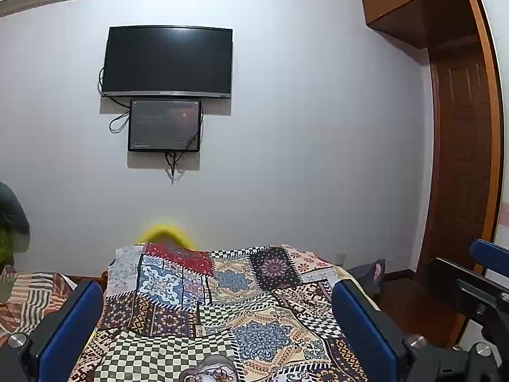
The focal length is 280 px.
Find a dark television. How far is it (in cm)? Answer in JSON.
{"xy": [162, 125], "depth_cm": 143.9}
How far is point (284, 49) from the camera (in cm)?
152.7
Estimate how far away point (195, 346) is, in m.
0.503
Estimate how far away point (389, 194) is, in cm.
182.3
